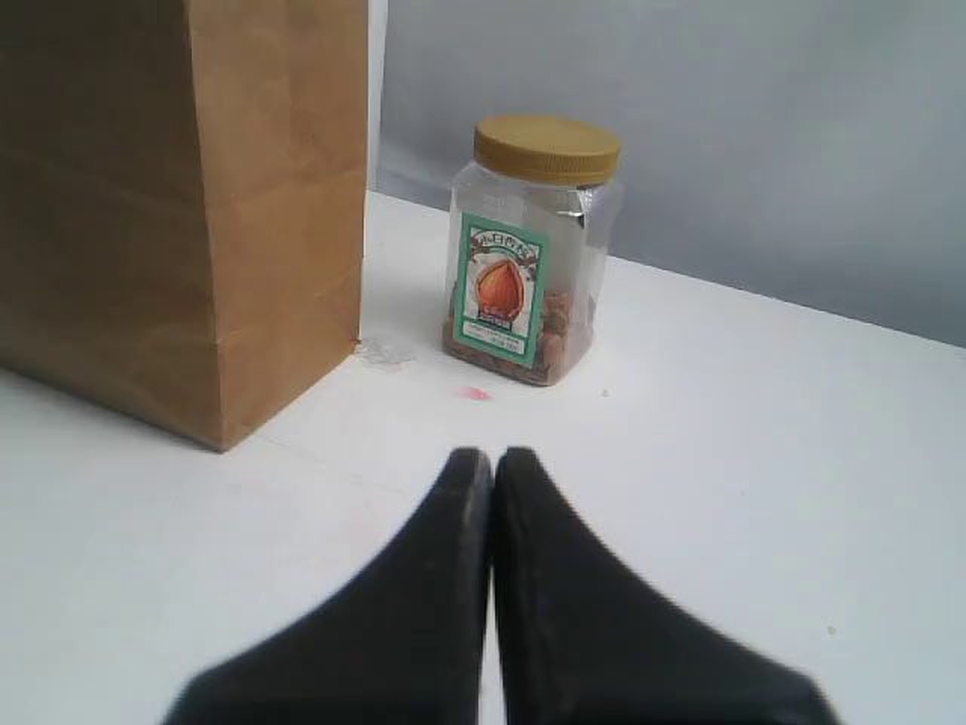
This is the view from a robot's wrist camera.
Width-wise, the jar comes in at 0.110 m.
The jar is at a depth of 0.447 m.
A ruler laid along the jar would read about 0.175 m.
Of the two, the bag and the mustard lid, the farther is the mustard lid.
